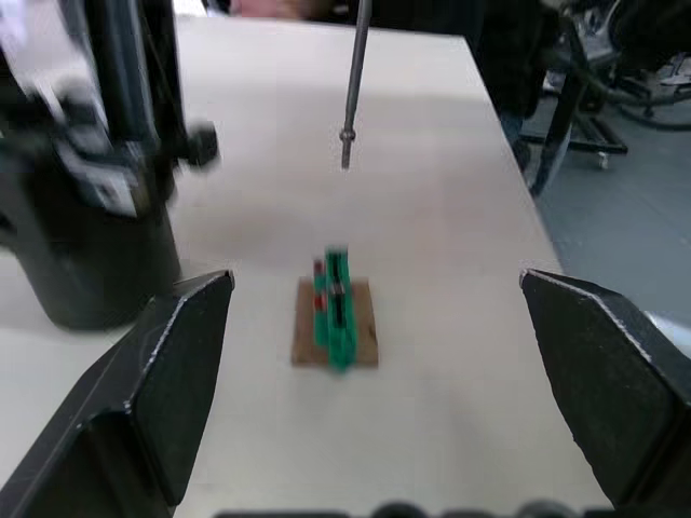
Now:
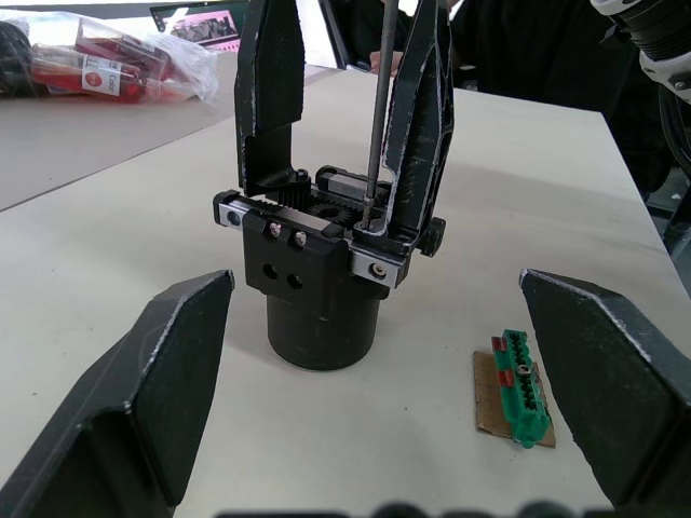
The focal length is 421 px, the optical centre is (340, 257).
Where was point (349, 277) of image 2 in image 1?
[80, 207]
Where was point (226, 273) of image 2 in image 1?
on the gripper
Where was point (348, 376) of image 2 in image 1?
hidden
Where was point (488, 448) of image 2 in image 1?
[301, 382]
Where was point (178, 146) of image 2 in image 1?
out of view
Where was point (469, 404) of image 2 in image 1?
[284, 338]
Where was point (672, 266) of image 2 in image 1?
[514, 167]
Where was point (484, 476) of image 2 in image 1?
[291, 414]
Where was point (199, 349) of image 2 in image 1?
on the gripper
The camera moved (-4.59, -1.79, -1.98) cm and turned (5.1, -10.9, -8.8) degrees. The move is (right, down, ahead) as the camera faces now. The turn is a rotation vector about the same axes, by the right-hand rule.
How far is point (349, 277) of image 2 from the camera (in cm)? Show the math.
Same point in image 1: (80, 207)
Lens distortion: small
With the camera's turn undone = (80, 207) rotated by (-5.1, 10.9, 8.8) degrees = (188, 218)
Shift in x = 188 - 349 = -161 px
Pixels from centre = 188 - 340 = -152 px
Depth = (focal length × move right - pixels from centre × move ahead) / shift = (421 × (-4.59) - (-152) × (-1.98)) / (-161) = (-1932.39 - 300.96) / (-161) = -2233.35 / (-161) = 13.9 cm
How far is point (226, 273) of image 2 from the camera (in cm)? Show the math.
Same point in image 1: it moves with the camera, so can't triangulate
Depth ≈ 9.7 cm
